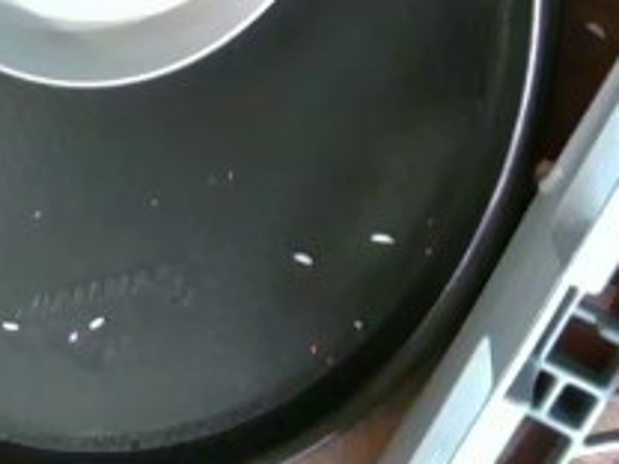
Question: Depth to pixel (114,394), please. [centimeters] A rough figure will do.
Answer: about 37 centimeters

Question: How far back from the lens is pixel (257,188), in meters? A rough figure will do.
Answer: about 0.33 meters

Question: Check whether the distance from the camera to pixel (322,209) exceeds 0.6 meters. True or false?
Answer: false

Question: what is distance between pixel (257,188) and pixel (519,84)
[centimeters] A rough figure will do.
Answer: about 9 centimeters

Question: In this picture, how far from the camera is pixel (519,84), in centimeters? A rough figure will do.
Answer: about 30 centimeters

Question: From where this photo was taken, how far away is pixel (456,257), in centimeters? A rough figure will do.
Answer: about 31 centimeters

